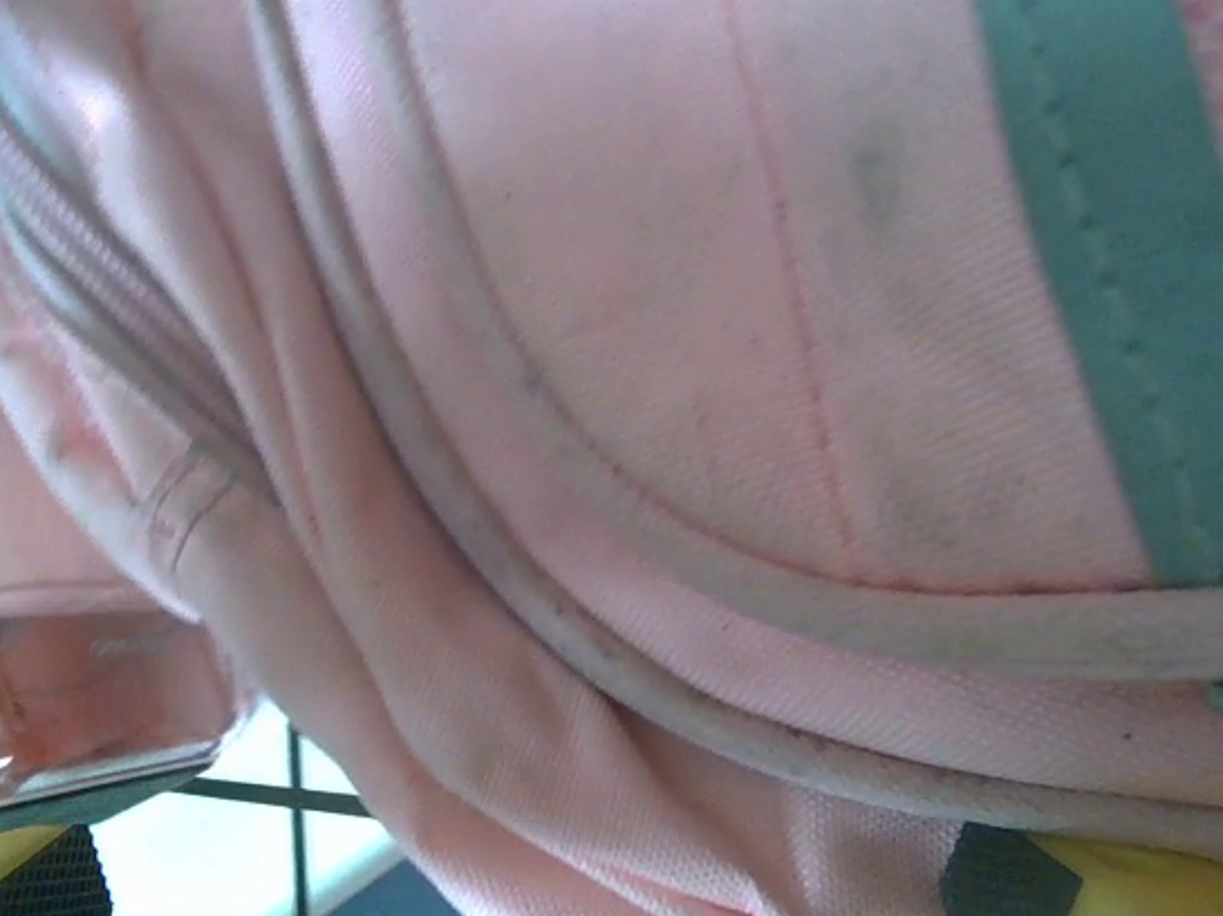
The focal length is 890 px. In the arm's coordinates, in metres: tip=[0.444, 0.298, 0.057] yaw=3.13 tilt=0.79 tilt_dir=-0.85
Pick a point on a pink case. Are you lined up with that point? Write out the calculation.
Pink case: at (14, 601)
Where the gripper would land if lowered straight down: (542, 861)
Offset right in the image: about -0.095 m
Offset up in the image: about 0.031 m
Image right, in the arm's axes = (cos(yaw), sin(yaw)) = (cos(3.13), sin(3.13)) = (-1.000, 0.012)
Image up, in the arm's axes = (-sin(yaw), cos(yaw)) = (-0.012, -1.000)
Move = offset right * image right + offset up * image up = -0.095 * (-1.000, 0.012) + 0.031 * (-0.012, -1.000) = (0.095, -0.032) m
New position = tip + move = (0.444, 0.298) + (0.095, -0.032) = (0.539, 0.266) m
Distance to move = sqrt(0.095^2 + (-0.032)^2) = 0.100 m
Lined up (within 0.02 m)? 0.100 >= 0.02, so no
